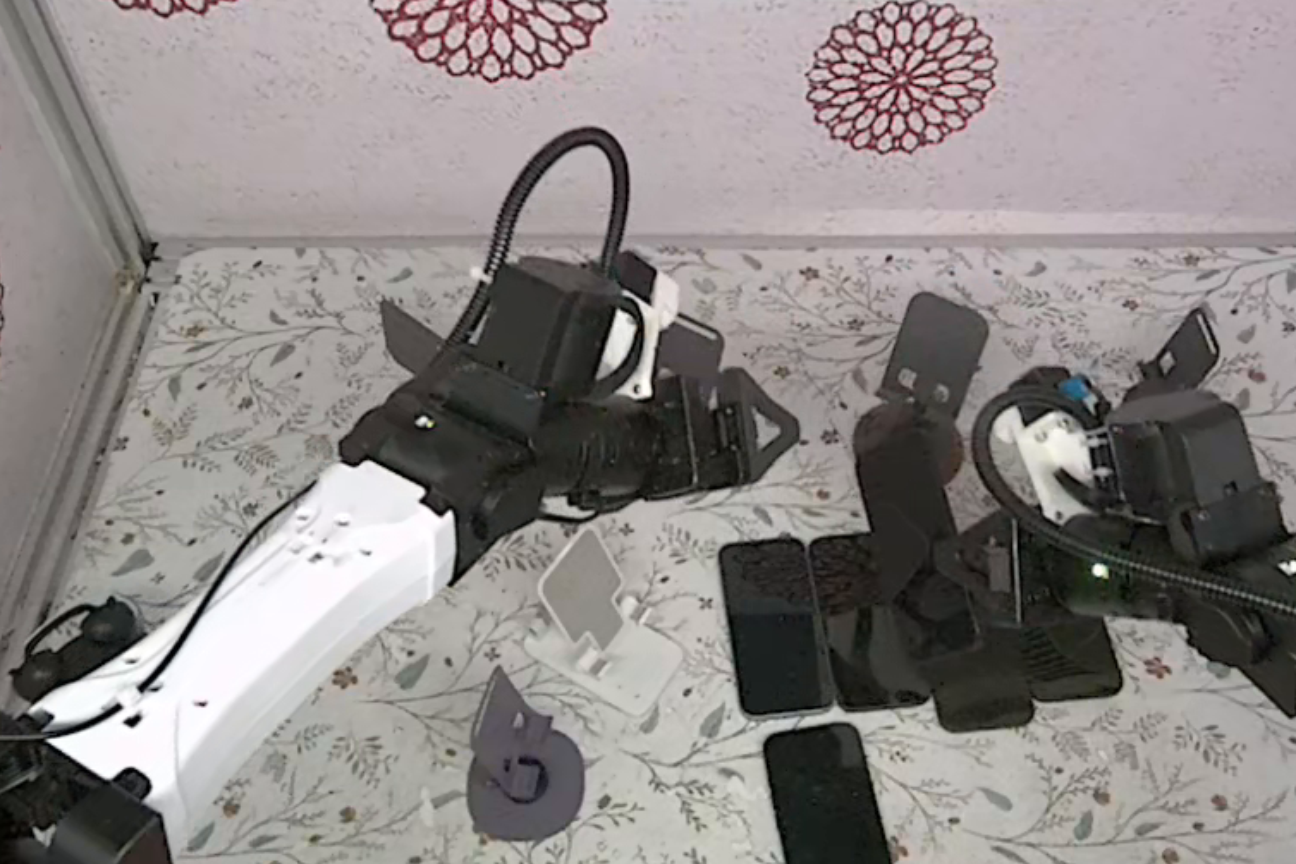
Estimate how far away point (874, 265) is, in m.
1.227
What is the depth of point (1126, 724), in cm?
93.4
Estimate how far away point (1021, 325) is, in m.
1.185
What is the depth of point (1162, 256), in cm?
124.0
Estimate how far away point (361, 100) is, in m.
1.149
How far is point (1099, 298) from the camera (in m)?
1.205
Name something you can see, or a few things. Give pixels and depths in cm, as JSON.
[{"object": "black stand", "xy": [1193, 346], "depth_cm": 103.5}, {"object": "front left phone", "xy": [779, 646], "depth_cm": 95.8}, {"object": "white phone stand", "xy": [604, 636], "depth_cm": 93.1}, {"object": "grey round stand front", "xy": [526, 775], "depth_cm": 84.9}]
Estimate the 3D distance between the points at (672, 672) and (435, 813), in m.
0.194
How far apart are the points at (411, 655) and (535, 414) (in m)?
0.413
